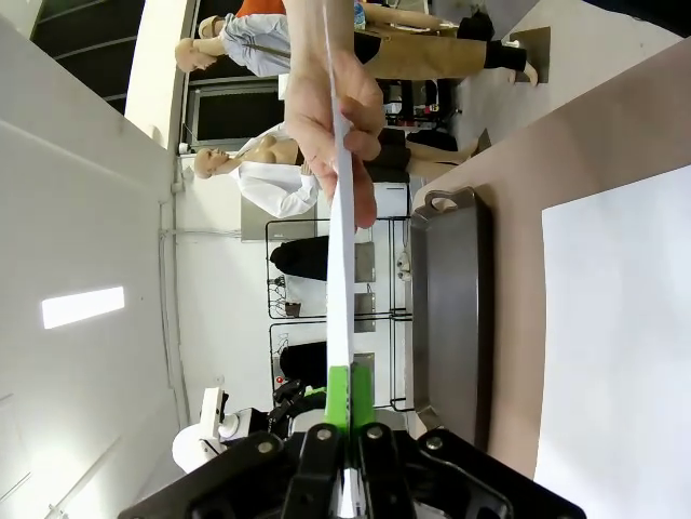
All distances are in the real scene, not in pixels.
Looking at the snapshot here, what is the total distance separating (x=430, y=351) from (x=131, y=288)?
11.352ft

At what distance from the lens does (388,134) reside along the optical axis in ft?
6.763

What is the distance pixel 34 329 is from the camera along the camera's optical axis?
6.146ft

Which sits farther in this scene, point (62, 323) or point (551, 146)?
point (62, 323)

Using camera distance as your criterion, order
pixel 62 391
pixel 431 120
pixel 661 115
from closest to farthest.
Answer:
pixel 661 115, pixel 62 391, pixel 431 120

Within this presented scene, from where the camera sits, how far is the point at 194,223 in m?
4.439

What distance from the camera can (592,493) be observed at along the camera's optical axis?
0.244 meters

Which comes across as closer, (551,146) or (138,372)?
(551,146)

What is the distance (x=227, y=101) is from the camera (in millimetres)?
4608

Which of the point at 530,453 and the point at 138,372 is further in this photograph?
the point at 138,372

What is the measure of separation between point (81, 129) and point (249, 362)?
3.200 meters

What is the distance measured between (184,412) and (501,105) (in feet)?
14.971

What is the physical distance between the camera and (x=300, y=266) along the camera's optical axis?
405.1 centimetres

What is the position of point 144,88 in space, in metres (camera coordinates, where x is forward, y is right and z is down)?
(3.807, -2.408, -2.153)

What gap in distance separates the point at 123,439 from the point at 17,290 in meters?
1.727

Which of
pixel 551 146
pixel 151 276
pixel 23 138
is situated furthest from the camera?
pixel 151 276

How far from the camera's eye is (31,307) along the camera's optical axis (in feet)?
6.118

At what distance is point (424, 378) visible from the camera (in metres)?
0.706

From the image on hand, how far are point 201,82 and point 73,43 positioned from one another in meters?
1.873

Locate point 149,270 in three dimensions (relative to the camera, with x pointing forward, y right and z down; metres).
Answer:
(3.764, -2.103, 0.003)

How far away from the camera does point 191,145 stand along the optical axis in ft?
14.952

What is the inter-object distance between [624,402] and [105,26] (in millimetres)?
5283

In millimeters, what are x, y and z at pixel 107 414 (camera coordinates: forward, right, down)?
(2646, -1998, 1196)
